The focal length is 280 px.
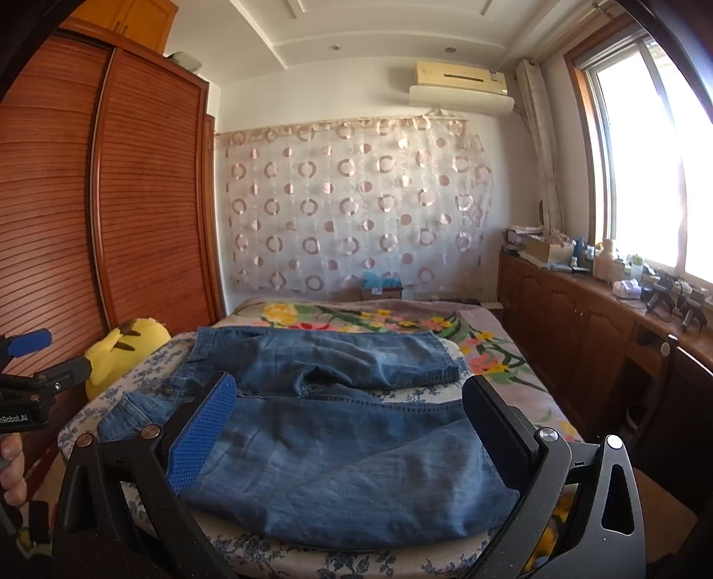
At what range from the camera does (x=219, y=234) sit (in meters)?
2.266

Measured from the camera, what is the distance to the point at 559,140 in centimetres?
137.8

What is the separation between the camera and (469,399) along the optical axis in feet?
0.324

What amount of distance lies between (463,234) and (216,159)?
2.251 metres

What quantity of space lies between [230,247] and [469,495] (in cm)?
248.9

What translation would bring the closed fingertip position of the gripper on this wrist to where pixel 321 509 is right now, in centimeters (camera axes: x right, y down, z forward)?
(-2.5, 15.5, 6.0)

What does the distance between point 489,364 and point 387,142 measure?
5.879 ft

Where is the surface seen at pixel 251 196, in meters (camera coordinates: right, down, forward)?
(-0.829, -0.843, 2.141)

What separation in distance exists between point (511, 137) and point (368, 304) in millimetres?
1921

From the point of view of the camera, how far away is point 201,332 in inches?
22.12

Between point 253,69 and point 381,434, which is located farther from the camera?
point 253,69

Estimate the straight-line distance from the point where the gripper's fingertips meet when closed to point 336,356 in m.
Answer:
0.338

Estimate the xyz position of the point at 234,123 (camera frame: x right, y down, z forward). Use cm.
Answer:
(-104.4, -156.8, 199.2)

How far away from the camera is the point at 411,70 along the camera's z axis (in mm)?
1710

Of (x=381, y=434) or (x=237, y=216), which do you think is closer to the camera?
(x=381, y=434)

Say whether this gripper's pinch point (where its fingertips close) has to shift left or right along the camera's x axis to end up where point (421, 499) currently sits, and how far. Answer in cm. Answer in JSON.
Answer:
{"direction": "right", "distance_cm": 6.5}

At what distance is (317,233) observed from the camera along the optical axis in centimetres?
218.3

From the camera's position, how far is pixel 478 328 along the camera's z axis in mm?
1225

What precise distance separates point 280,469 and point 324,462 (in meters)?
0.050

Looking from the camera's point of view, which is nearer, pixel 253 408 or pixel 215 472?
pixel 215 472

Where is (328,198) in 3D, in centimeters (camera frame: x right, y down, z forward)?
(-15.9, -77.3, 209.5)

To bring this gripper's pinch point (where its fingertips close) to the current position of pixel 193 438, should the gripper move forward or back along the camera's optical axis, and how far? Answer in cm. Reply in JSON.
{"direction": "back", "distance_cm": 5.9}

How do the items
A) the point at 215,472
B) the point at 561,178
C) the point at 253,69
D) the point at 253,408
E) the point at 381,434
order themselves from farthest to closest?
the point at 253,69 → the point at 561,178 → the point at 253,408 → the point at 381,434 → the point at 215,472

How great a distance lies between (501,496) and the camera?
178 mm

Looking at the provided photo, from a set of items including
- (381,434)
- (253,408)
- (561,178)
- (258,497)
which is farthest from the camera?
(561,178)

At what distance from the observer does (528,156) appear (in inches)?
70.30

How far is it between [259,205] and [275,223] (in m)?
0.214
